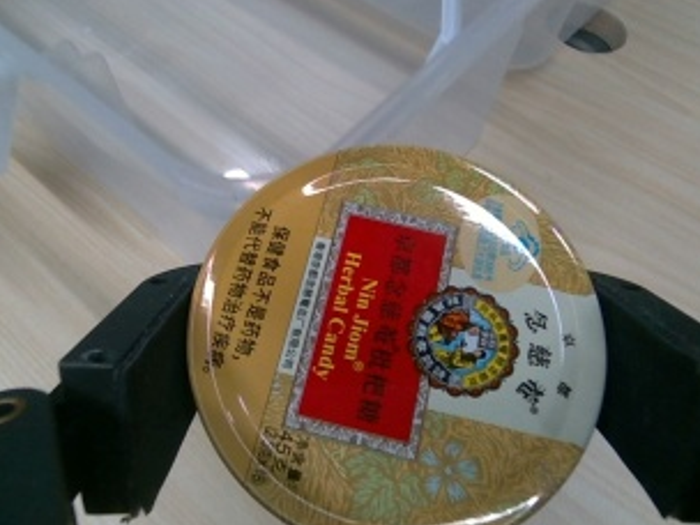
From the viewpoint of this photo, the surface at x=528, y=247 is 7.6 centimetres away.
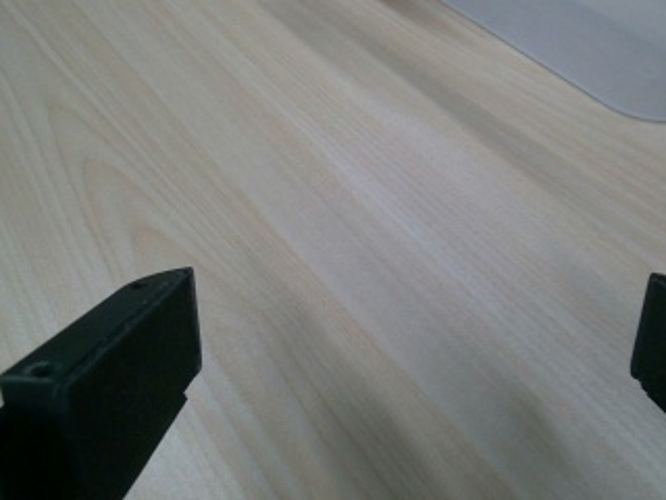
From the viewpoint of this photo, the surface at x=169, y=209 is 16.9 centimetres away.
